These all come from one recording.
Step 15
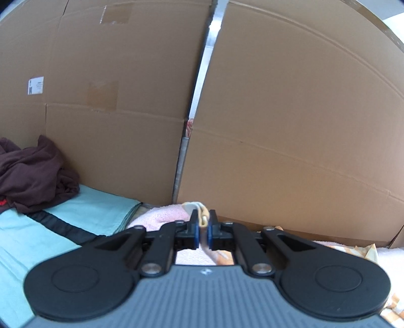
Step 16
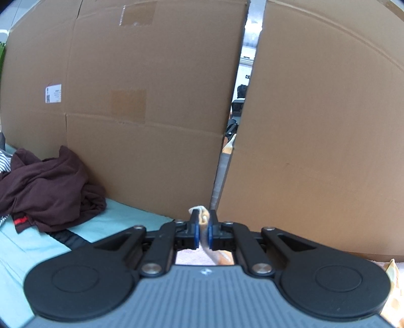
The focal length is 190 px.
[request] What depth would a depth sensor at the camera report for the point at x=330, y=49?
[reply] 16.1cm
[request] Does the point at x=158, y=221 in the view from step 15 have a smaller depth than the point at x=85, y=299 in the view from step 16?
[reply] no
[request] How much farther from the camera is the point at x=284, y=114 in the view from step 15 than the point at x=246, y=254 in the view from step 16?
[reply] 17.6cm
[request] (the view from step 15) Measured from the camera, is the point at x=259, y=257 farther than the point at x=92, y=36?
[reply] no
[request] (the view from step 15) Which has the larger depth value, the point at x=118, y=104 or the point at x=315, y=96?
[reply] the point at x=118, y=104
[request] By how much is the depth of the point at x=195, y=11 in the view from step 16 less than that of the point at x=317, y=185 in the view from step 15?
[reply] 7.6cm
